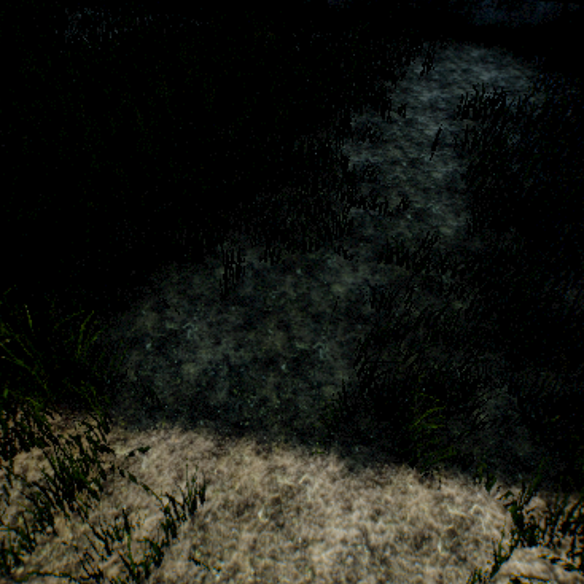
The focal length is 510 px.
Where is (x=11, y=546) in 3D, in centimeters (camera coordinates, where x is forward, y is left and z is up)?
(267, 141, -126)

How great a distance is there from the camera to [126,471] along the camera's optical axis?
3142 millimetres

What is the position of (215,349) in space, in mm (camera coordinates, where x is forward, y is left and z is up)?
(3799, 570, -395)

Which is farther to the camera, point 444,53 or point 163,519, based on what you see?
point 444,53

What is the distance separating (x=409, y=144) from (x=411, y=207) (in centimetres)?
133

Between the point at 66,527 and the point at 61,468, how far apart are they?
0.45m

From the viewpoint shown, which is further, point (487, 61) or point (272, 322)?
point (487, 61)

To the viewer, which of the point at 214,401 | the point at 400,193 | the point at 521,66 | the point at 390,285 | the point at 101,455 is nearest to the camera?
the point at 101,455

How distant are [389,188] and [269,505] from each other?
3491 millimetres

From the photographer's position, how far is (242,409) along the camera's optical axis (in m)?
3.48

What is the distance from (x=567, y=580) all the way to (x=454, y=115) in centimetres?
547

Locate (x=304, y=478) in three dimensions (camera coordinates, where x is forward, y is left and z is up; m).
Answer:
(3.21, -0.07, -1.09)

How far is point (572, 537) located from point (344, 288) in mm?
2168

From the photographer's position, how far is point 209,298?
4.13m

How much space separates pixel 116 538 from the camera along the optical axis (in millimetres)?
2816

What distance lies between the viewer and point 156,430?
333 cm

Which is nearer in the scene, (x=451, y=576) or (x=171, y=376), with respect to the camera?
(x=451, y=576)

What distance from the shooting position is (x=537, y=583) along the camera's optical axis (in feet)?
9.69

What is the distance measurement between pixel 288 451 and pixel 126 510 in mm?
997

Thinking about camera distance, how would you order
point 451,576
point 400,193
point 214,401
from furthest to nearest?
point 400,193, point 214,401, point 451,576

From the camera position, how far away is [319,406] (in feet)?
11.7

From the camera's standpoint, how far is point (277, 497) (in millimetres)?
3124

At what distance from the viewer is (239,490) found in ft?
10.3
